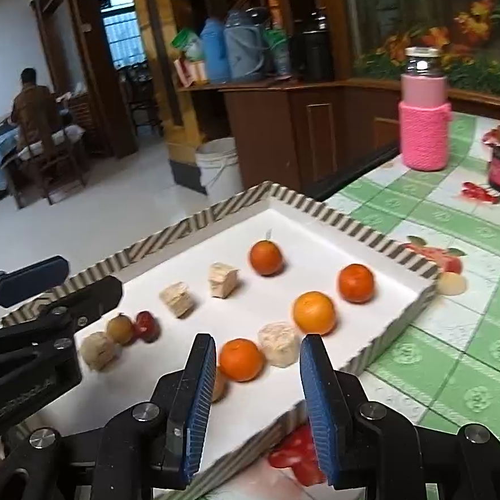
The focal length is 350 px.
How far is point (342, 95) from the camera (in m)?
1.346
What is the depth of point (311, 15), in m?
1.312
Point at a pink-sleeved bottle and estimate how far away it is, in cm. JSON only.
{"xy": [423, 107], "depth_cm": 42.0}
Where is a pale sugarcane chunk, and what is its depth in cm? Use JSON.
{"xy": [222, 275], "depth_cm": 29.1}
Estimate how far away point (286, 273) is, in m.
0.323
